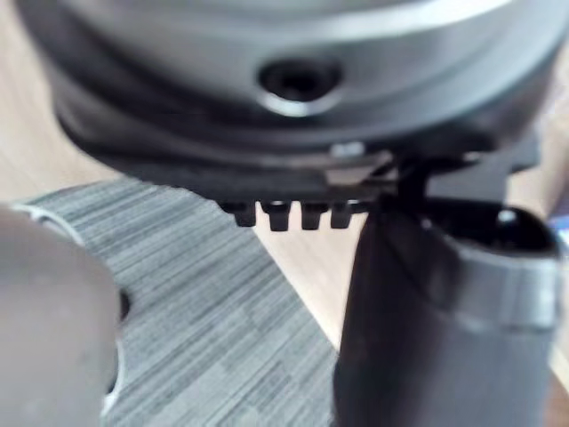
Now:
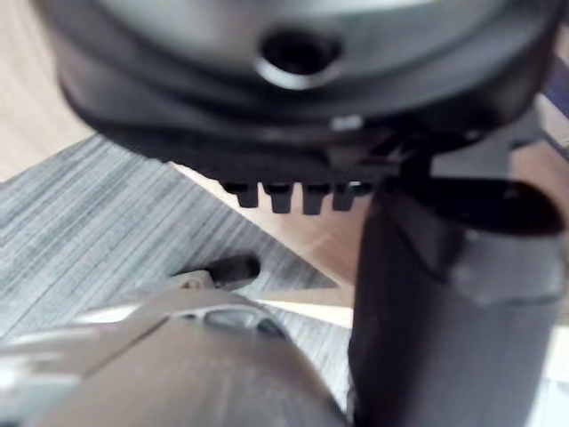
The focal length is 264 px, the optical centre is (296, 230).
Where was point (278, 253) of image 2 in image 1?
[301, 318]
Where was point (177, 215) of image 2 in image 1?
[225, 253]
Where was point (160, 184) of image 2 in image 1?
[221, 220]
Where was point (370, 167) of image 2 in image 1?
on the gripper
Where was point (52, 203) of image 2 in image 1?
[127, 209]
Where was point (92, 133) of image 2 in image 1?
hidden
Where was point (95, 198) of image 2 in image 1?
[164, 216]
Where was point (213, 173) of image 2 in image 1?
on the gripper
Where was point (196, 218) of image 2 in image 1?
[241, 260]
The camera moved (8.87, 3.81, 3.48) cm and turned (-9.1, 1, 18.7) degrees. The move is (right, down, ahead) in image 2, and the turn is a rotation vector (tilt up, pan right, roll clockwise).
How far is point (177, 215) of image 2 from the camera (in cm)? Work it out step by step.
Same point in image 1: (225, 253)
Lens distortion: small
With the camera's turn undone = (225, 253) rotated by (9.1, -1, -18.7) degrees = (225, 234)
Disparity in x = 225 - 177 = 48 px
Pixels from centre = 225 - 296 = -71 px
Depth = (focal length * move right - pixels from centre * move ahead) / disparity = (264 * 8.87 - (-71) * 3.48) / 48 = (2341.68 - (-247.08)) / 48 = 2588.76 / 48 = 53.9 cm
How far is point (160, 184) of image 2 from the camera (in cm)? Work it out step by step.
Same point in image 1: (221, 220)
Lens distortion: small
With the camera's turn undone = (221, 220) rotated by (9.1, -1, -18.7) degrees = (209, 204)
Disparity in x = 209 - 160 = 49 px
Pixels from centre = 209 - 296 = -87 px
Depth = (focal length * move right - pixels from centre * move ahead) / disparity = (264 * 8.87 - (-87) * 3.48) / 49 = (2341.68 - (-302.76)) / 49 = 2644.44 / 49 = 54.0 cm
